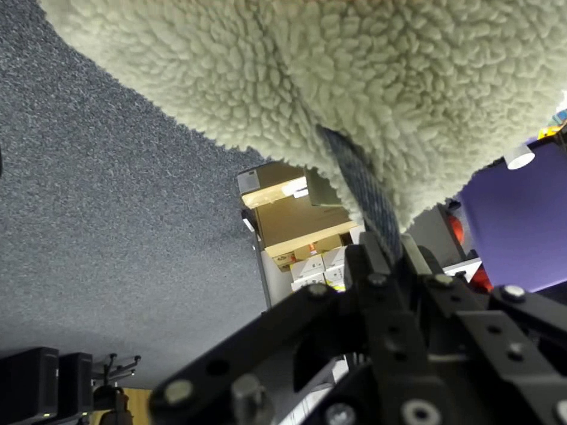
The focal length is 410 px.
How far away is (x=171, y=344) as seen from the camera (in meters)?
4.791

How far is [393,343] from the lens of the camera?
0.090m

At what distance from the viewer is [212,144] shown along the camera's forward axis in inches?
76.31

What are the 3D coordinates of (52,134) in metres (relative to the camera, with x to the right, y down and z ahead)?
(-0.906, -0.309, 1.668)

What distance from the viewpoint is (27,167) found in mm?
1807

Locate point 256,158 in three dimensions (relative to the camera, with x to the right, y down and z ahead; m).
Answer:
(-0.133, -0.275, 2.106)

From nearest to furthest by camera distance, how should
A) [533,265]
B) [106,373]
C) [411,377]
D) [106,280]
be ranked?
1. [411,377]
2. [533,265]
3. [106,280]
4. [106,373]

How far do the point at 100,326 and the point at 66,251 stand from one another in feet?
4.919

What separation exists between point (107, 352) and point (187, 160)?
3271 millimetres

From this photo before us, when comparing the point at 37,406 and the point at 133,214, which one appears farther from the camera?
the point at 37,406

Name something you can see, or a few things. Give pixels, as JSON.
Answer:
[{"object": "denim strip", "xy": [361, 181]}]

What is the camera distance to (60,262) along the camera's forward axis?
2573mm

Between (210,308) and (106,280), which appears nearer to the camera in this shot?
(106,280)

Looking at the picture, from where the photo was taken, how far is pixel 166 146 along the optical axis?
6.158 ft

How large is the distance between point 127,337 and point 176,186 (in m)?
2.642

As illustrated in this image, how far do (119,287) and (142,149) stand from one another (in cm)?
158.5

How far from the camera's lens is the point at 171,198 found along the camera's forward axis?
7.373 ft

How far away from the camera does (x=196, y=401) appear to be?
83 mm
